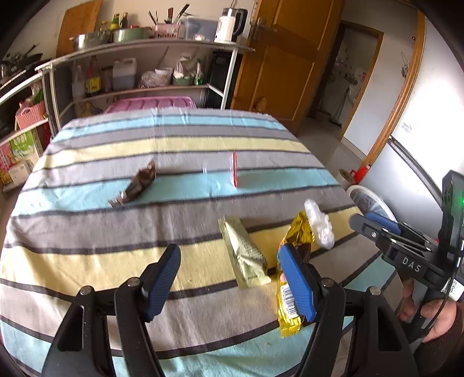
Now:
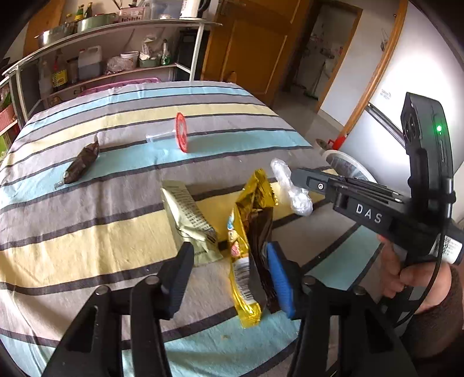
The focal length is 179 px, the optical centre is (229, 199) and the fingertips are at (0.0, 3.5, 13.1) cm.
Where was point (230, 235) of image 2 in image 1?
[279, 264]
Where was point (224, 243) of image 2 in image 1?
[272, 270]
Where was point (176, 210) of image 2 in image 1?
[235, 241]
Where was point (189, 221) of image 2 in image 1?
[246, 251]
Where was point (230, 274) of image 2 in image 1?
[278, 295]
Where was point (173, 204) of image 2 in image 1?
[234, 236]
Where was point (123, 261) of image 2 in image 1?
[186, 281]
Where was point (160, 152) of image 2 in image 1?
[213, 185]
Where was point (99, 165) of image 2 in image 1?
[155, 189]
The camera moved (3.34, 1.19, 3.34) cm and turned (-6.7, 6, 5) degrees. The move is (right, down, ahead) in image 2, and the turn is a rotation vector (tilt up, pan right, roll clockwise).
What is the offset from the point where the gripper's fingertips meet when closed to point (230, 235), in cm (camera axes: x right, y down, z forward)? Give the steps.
Same point in image 1: (279, 264)
Lens distortion: too large to triangulate
Estimated depth ≈ 12.5 cm
Right of the camera = (x - centre x) × depth / focal length = (230 - 229) × 12.5 / 179 = 0.1 cm
Down from the camera = (y - centre y) × depth / focal length = (235 - 199) × 12.5 / 179 = 2.5 cm
Offset = (right, down, depth) - fingertips = (0.1, 2.5, 12.5) - (0.0, 3.5, 13.1) = (0.1, -1.0, -0.6) cm
Between the fingers? maybe
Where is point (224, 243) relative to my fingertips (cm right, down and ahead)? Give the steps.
Same point in image 1: (272, 270)
Lens distortion: too large to triangulate
Estimated depth ≈ 14.5 cm
Right of the camera = (x - centre x) × depth / focal length = (224 - 229) × 14.5 / 179 = -0.4 cm
Down from the camera = (y - centre y) × depth / focal length = (243 - 199) × 14.5 / 179 = 3.6 cm
Offset = (right, down, depth) - fingertips = (-0.4, 3.6, 14.5) - (0.0, 3.5, 13.1) = (-0.4, 0.1, 1.4) cm
Between the fingers? maybe
